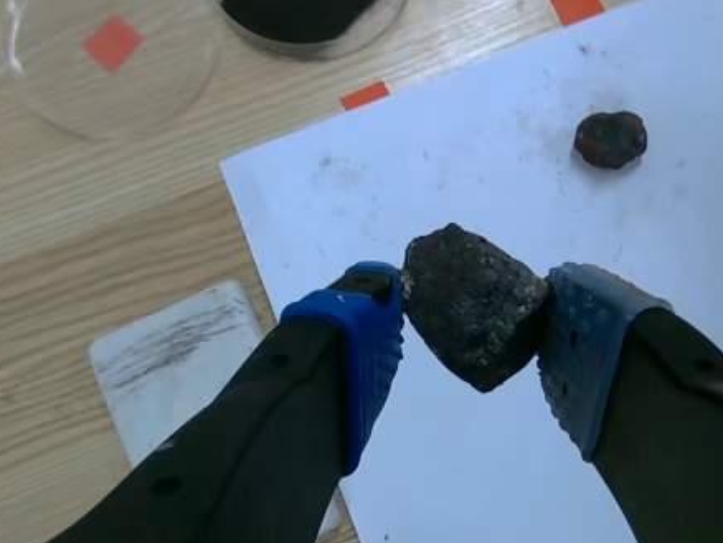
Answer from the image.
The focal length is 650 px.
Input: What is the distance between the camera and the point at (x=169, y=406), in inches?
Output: It's 9.6 in away.
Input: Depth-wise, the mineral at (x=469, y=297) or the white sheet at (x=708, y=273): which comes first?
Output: Pretty sure it's the mineral.
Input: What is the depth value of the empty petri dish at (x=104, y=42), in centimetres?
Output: Its depth is about 29.8 cm.
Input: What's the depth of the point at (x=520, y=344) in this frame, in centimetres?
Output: 13.7 cm or so.
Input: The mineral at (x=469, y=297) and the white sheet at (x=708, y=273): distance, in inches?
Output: It's about 6.1 in.
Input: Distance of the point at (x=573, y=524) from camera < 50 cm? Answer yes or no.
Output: yes
